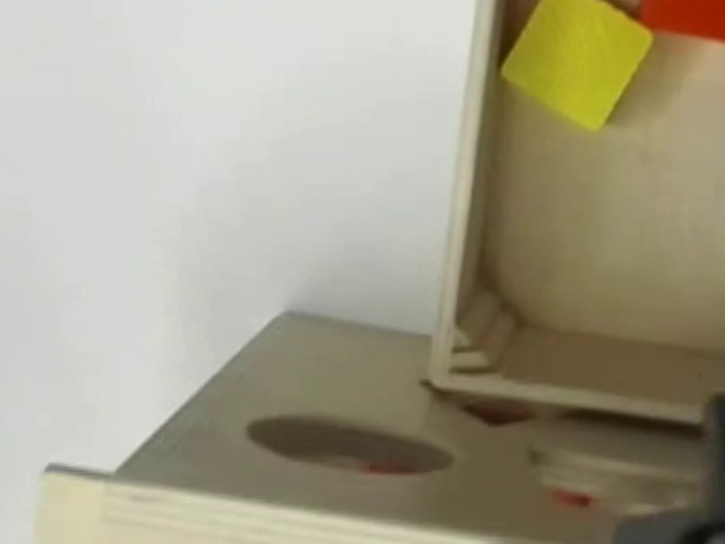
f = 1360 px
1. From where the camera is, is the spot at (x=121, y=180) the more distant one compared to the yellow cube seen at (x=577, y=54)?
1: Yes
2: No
1
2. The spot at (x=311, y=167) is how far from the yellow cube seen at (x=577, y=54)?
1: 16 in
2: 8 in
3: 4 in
3
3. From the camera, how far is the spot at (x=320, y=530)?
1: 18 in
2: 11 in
2
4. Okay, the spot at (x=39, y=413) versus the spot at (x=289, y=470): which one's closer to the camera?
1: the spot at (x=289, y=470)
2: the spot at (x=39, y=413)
1
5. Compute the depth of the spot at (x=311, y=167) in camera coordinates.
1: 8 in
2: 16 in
2
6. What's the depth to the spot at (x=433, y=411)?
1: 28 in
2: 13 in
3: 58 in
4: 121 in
2
